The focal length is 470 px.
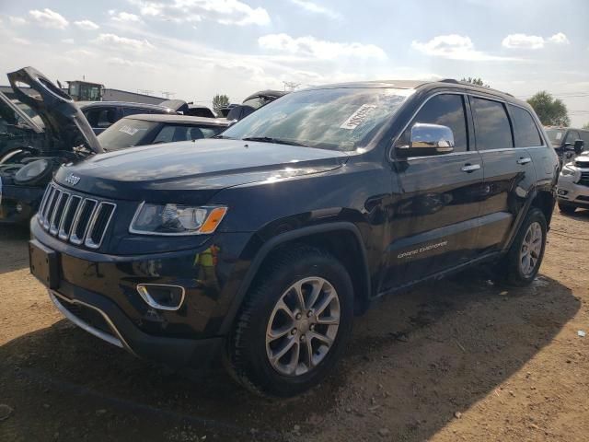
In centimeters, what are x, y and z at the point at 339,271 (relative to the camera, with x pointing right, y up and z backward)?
(26, -29, -272)

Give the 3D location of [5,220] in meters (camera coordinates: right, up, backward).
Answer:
(-3.50, 0.01, -5.68)

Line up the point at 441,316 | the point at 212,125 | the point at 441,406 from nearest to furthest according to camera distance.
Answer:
1. the point at 441,406
2. the point at 441,316
3. the point at 212,125

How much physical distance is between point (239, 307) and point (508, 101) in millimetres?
3602

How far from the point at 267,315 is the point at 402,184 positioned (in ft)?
4.26

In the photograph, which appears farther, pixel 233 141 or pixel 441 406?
pixel 233 141

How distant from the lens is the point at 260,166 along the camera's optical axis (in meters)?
2.57

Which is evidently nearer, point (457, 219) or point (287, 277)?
point (287, 277)

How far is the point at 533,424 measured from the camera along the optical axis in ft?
8.63

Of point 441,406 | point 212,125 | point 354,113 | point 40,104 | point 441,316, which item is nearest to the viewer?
point 441,406

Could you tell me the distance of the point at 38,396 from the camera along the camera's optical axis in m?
2.57

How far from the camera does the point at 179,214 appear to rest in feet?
7.26

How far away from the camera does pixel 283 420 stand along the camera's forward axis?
8.27 feet

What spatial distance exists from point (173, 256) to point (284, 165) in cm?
85

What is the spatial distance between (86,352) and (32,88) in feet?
13.0

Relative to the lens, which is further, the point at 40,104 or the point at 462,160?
the point at 40,104

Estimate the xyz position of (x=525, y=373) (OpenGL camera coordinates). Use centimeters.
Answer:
(156, -103, -318)

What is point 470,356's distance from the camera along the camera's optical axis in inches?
132

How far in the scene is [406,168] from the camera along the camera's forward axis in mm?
3115

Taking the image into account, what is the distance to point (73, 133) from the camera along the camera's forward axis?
590cm

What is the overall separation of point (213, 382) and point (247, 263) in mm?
977

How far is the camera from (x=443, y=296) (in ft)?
15.0

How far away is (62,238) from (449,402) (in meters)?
2.38
